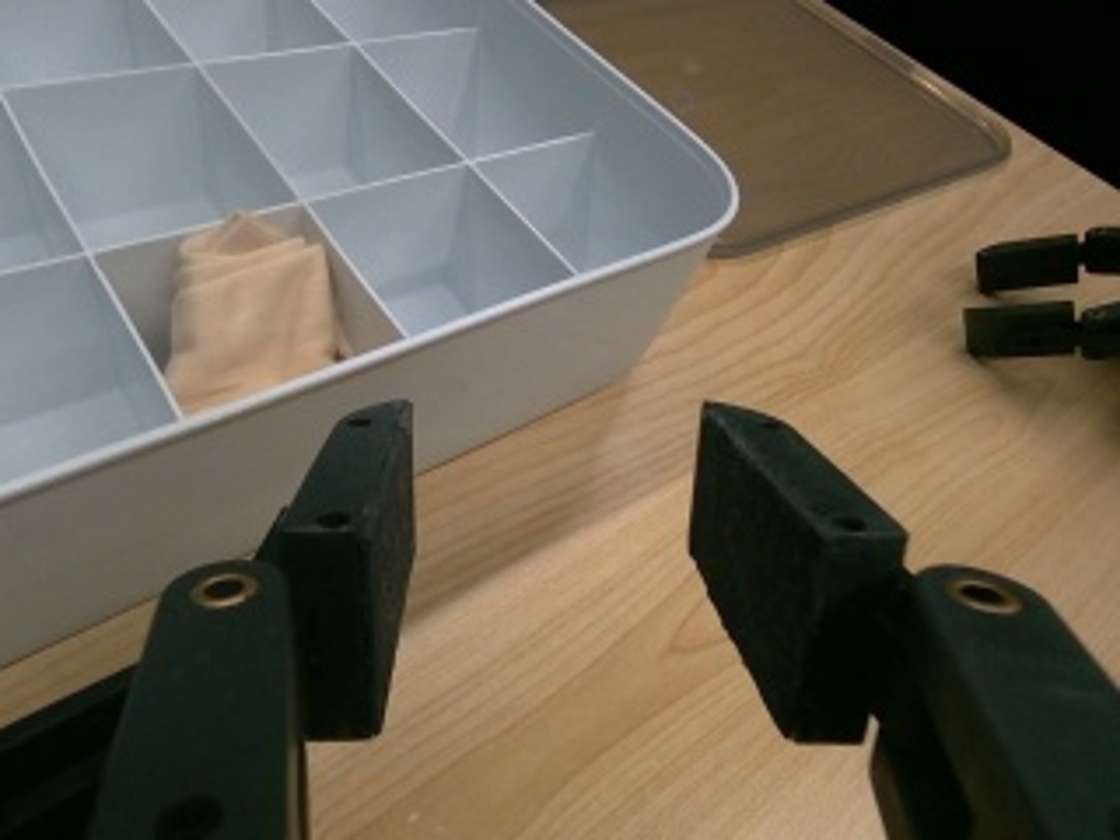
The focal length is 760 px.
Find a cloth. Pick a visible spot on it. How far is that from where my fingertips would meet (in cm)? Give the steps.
Where the fingertips would meet: at (548, 471), depth ~ 11.4 cm
Cloth: at (250, 306), depth ~ 20.7 cm
Forward = object depth - fingertip depth = 20.7 - 11.4 = 9.3 cm
Right of the fingertips ~ -7.3 cm
Down from the fingertips ~ -3.9 cm
Total distance = sqrt(forward**2 + right**2 + down**2) = sqrt(9.3**2 + (-7.3)**2 + (-3.9)**2) = 12.4 cm
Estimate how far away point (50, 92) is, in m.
0.236
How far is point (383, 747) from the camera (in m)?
0.193
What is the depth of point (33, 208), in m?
0.260
